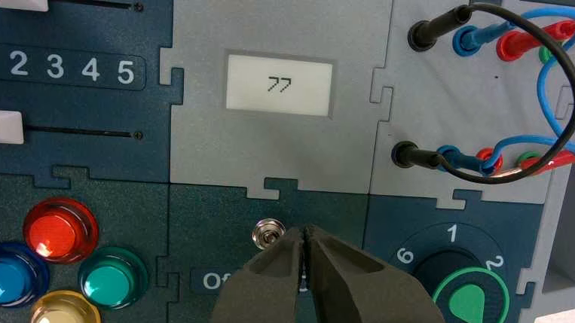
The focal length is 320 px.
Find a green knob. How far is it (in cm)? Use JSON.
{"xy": [472, 302], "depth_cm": 15.5}
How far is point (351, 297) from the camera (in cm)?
7.5
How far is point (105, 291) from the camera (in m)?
0.151
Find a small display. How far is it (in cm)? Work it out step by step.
Position in the image: (279, 84)
Edge pixels: (228, 81), (330, 89)
Span in pixels = √((330 - 228)² + (89 - 81)²) = 102 px
True span ≈ 4.8 cm
Depth = focal length × true span / span in pixels = 320 × 4.8 / 102 = 15.1 cm
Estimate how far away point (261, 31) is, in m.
0.146
